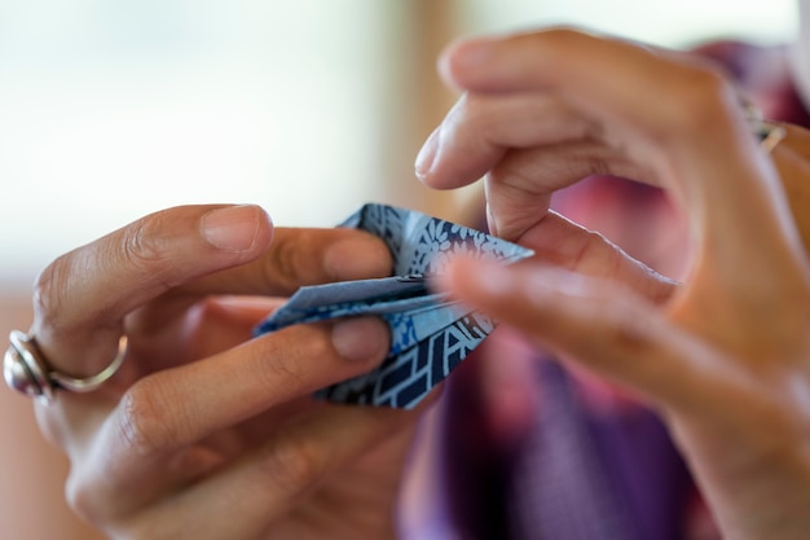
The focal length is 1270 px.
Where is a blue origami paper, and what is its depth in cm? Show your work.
Pixel: (403, 304)
Edges: (328, 398), (465, 227)
Size in pixels = sqrt((465 - 328)^2 + (398 - 227)^2) = 219 px
Actual size: about 4.7 cm
Distance = focal length * actual size / size in pixels = 1270 * 4.7 / 219 = 27.3 cm
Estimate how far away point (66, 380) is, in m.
0.298
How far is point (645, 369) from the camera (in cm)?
19.8
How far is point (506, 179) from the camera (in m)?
0.253
